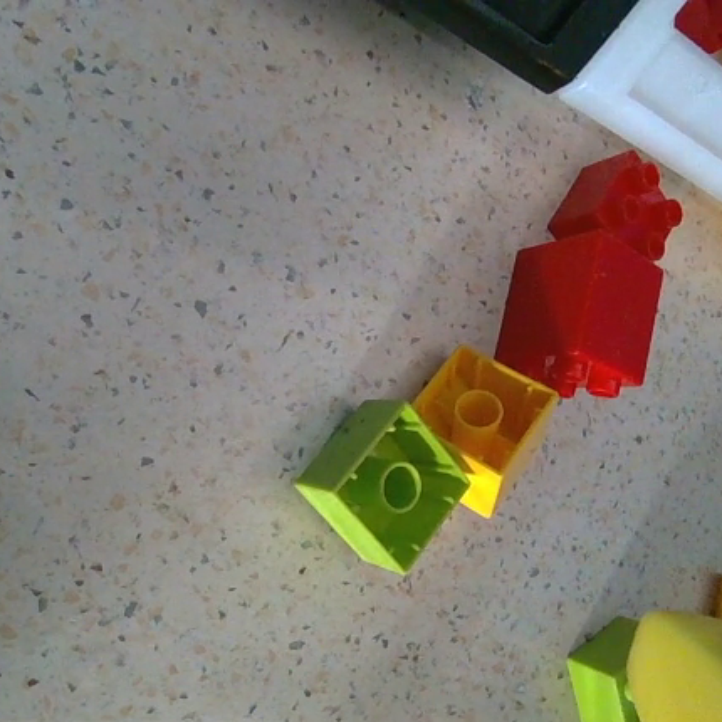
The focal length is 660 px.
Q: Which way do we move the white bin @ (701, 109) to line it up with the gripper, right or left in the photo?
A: left
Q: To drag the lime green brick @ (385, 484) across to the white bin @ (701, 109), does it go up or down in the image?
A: up
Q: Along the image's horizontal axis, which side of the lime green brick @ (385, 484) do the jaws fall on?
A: left
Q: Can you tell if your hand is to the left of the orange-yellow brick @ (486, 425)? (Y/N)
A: Y.
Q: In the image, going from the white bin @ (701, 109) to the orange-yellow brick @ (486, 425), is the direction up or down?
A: down
